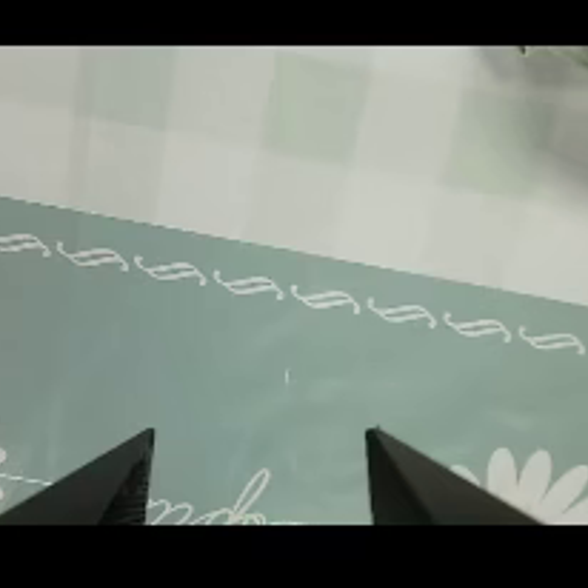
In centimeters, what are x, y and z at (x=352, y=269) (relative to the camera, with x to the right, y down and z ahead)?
(2.6, -1.1, 29.4)

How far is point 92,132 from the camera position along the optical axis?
27.9cm

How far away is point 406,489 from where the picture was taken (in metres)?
0.160

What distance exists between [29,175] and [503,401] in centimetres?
23.6

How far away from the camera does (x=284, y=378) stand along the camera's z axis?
0.301 metres

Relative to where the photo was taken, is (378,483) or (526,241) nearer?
(378,483)

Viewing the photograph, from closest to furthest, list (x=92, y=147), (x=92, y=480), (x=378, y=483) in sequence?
1. (x=92, y=480)
2. (x=378, y=483)
3. (x=92, y=147)

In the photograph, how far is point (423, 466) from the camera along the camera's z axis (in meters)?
0.164

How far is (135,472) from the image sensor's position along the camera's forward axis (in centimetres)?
16.7

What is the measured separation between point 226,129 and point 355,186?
6.0 centimetres

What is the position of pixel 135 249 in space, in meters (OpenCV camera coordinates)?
(-0.071, -0.020, 0.289)

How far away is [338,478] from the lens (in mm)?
311

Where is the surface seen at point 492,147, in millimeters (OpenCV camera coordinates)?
(84, -62, 287)

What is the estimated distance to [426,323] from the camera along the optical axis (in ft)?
0.979

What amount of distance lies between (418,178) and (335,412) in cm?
11.2

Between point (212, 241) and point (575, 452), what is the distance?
195 millimetres

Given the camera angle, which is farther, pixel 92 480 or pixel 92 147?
pixel 92 147

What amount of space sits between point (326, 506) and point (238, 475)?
4.6 cm

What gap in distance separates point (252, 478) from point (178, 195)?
5.39 inches

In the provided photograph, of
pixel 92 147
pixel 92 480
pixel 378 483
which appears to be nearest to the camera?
pixel 92 480

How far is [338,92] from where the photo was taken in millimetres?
280

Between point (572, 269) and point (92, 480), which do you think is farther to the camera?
point (572, 269)

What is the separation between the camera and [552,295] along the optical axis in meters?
0.299
